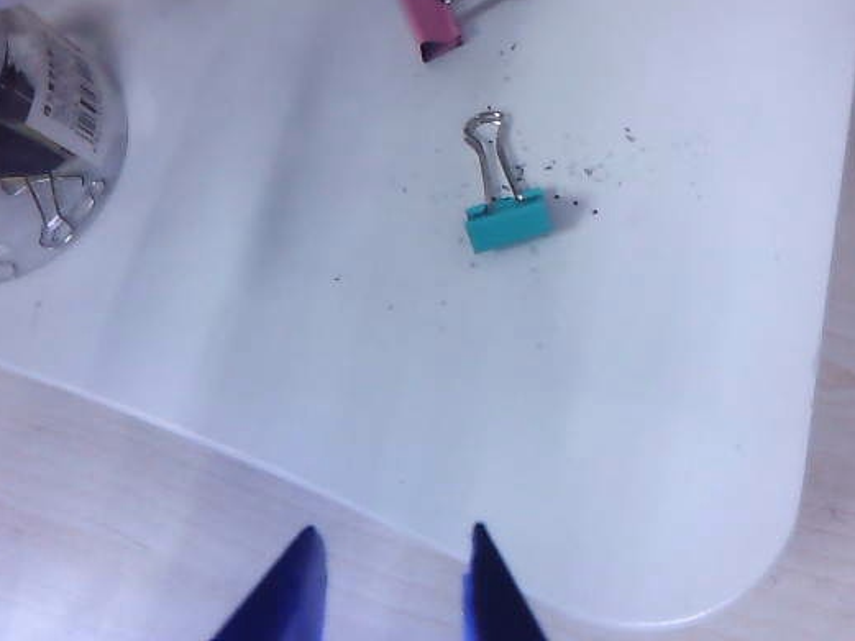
The left-right offset of the teal clip @ 514,218 with respect to the end effector is 2.0 cm to the right.
Moving straight along its axis, the tool tip reaches the level of the pink clip @ 425,5 after 20.5 cm.
The z-distance from the camera to the teal clip @ 514,218 is 22.9 cm.
In the gripper's own frame, the pink clip @ 425,5's up/down displacement from the approach line is 1.6 cm up.
